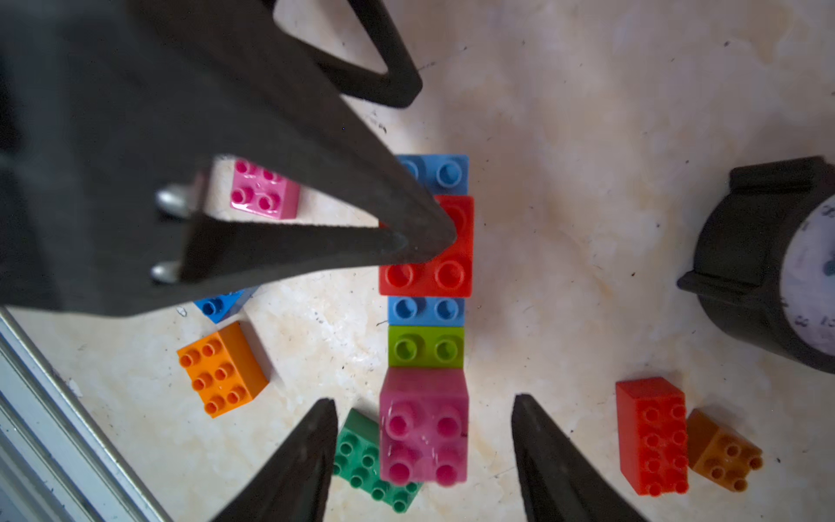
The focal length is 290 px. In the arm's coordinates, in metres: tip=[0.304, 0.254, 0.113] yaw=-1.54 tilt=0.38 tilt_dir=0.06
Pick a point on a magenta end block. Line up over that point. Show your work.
Magenta end block: pixel (425, 429)
Going straight down, the gripper lands at: (421, 418)
Error right in the picture ~ 0.002 m
Error up in the picture ~ -0.005 m
Picture right, in the arm's axes = (cos(yaw), sin(yaw)) = (cos(-1.54), sin(-1.54)) = (0.031, -1.000)
Picture up, in the arm's axes = (-sin(yaw), cos(yaw)) = (1.000, 0.031)
Move = error right * picture right + error up * picture up = 0.002 * (0.031, -1.000) + (-0.005) * (1.000, 0.031) = (-0.005, -0.002) m
New position = tip + move = (0.304, 0.254) + (-0.005, -0.002) = (0.299, 0.252) m
Length of the move = sqrt((-0.005)**2 + (-0.002)**2) = 0.005 m
Lined up to begin with (within 0.02 m)? 0.005 < 0.02, so yes
